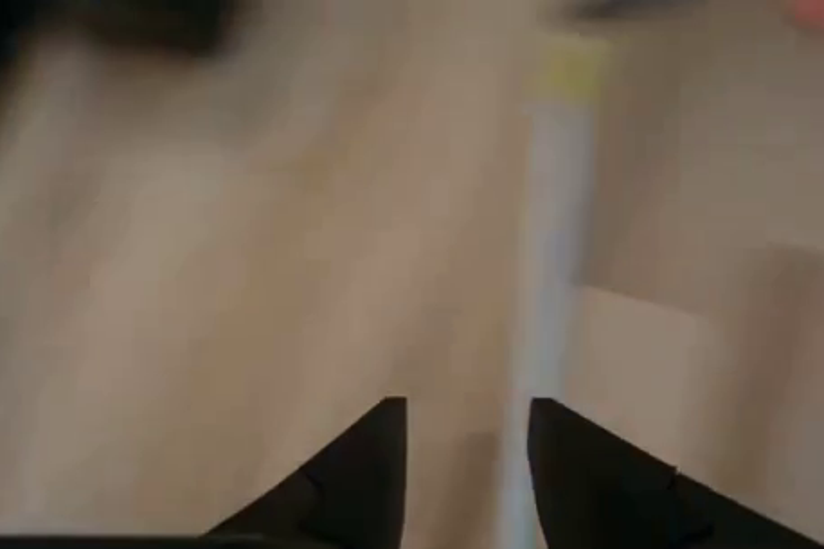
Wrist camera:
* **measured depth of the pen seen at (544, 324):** 7 in
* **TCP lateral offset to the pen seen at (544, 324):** right 1 in
